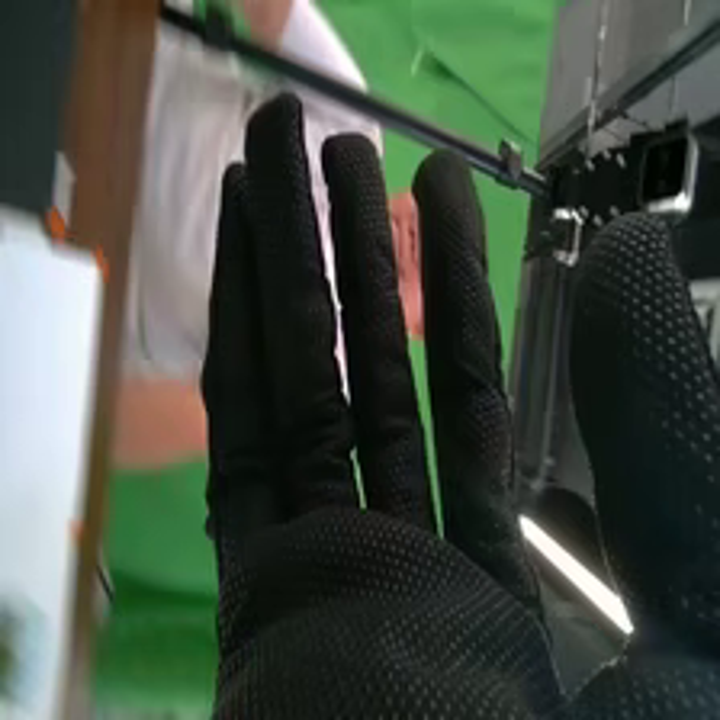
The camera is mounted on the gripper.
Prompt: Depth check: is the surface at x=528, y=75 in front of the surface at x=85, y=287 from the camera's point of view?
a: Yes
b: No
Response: b: No

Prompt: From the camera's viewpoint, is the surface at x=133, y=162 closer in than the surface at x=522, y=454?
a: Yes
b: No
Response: a: Yes

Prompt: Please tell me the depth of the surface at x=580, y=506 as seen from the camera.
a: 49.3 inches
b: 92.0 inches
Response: b: 92.0 inches

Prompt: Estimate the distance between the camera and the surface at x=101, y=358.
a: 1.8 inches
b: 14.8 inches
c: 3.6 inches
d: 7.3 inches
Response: b: 14.8 inches

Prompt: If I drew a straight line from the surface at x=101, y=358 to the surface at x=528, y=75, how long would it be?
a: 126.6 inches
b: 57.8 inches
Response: b: 57.8 inches

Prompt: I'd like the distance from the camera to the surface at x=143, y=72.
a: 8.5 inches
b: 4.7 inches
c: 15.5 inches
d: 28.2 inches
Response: c: 15.5 inches

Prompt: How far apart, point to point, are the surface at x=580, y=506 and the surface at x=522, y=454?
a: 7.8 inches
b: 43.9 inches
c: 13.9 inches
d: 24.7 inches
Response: d: 24.7 inches

